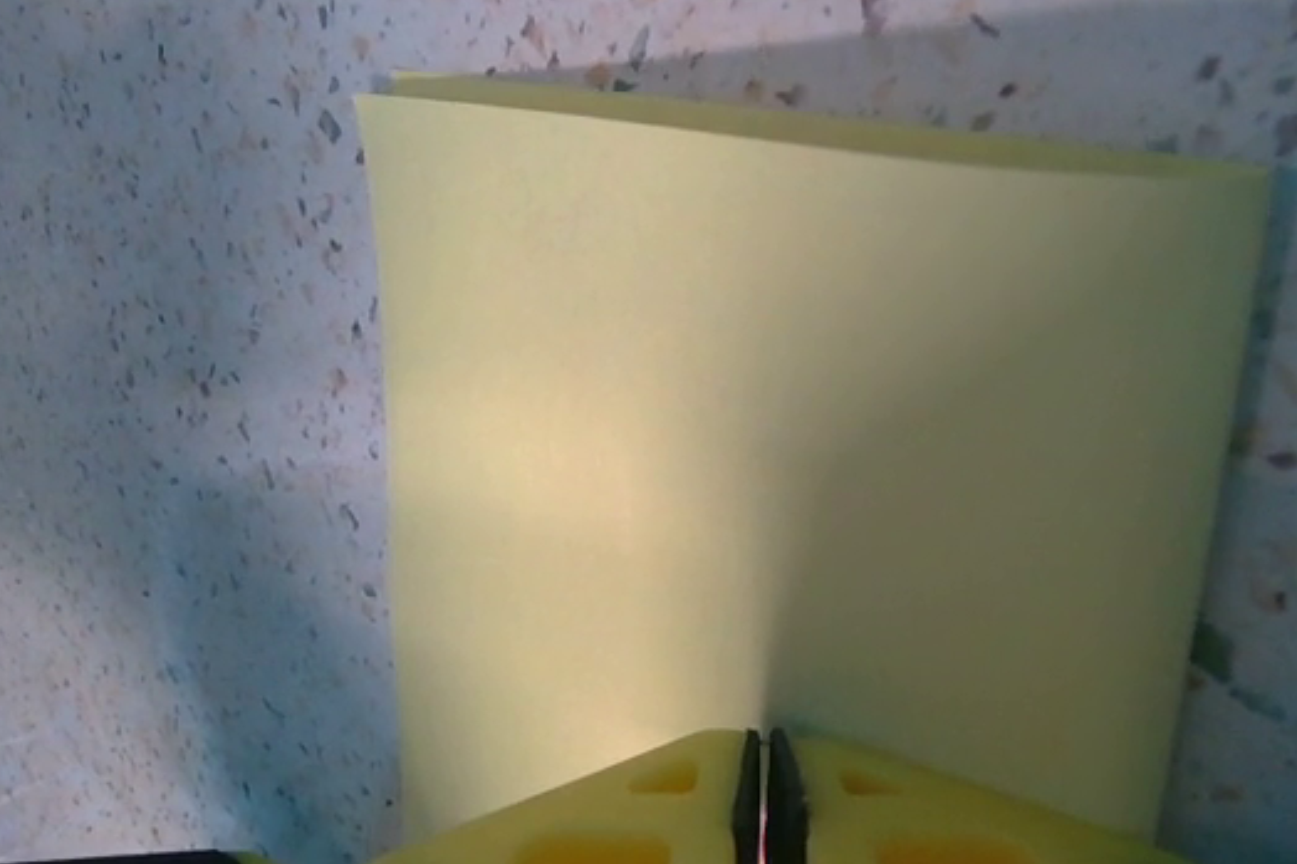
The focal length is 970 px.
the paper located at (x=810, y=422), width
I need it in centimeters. Approximately 5.4 centimeters.
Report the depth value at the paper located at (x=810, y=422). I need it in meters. Approximately 0.083 meters.
